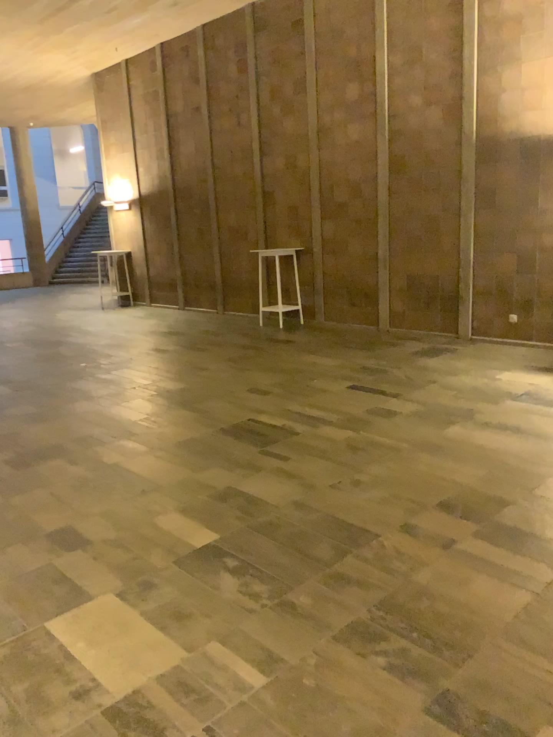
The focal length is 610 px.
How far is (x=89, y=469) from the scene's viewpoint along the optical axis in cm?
403

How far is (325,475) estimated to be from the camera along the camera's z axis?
149 inches

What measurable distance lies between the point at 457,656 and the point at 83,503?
2228 millimetres

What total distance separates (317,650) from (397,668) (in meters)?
0.29

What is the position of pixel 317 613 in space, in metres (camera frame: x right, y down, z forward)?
(0.17, 1.01, 2.44)

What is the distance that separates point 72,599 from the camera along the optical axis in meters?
2.62

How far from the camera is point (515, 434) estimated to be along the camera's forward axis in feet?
14.1

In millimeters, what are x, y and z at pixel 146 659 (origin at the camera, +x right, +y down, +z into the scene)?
(-466, 1086, 2223)

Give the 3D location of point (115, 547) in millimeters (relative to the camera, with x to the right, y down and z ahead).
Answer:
(-792, 924, 3029)

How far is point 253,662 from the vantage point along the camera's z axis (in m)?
2.18

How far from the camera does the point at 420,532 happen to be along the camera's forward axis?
303 cm

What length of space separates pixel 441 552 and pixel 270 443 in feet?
5.82

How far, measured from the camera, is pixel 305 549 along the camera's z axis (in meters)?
2.92

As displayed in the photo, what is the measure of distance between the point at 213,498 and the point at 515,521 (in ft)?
5.37

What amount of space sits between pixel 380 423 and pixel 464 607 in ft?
7.53

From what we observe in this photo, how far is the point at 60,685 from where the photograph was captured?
83.6 inches

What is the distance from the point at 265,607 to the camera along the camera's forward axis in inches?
98.1
